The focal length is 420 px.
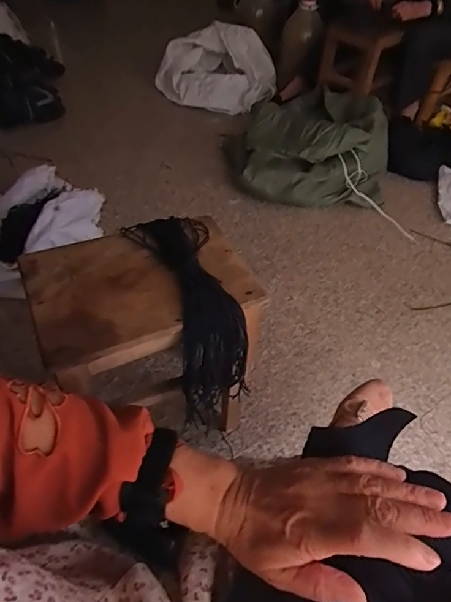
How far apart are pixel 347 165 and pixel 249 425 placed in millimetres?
907

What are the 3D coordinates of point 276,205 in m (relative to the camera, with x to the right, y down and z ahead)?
(0.171, -0.319, 1.405)

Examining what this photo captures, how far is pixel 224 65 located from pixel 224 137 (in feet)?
1.61

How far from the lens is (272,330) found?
1.08 m

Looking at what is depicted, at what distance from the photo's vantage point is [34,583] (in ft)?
0.79

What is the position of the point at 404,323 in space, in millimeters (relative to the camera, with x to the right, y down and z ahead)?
(484, 60, 1135)

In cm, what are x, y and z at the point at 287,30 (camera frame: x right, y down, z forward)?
(25.7, -111.6, 173.7)

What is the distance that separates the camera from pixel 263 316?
1.12m

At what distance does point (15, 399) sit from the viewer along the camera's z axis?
1.035 feet

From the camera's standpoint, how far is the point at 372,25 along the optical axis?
1541 millimetres

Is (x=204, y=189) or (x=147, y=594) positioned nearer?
(x=147, y=594)

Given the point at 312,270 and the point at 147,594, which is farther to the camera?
the point at 312,270

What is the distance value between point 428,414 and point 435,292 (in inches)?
16.46

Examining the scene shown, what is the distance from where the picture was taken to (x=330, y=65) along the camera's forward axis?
1.59 meters

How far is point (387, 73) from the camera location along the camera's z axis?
1.54 metres

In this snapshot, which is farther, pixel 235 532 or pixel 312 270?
pixel 312 270

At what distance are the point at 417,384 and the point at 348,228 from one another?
0.57 m

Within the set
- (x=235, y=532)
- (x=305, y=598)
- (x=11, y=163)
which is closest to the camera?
(x=305, y=598)

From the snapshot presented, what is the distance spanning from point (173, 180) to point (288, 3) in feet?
4.15

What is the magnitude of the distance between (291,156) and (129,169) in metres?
0.53

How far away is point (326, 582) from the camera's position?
0.27 m

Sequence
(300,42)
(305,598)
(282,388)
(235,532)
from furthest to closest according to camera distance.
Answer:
(300,42) > (282,388) > (235,532) > (305,598)

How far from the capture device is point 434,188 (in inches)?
60.56
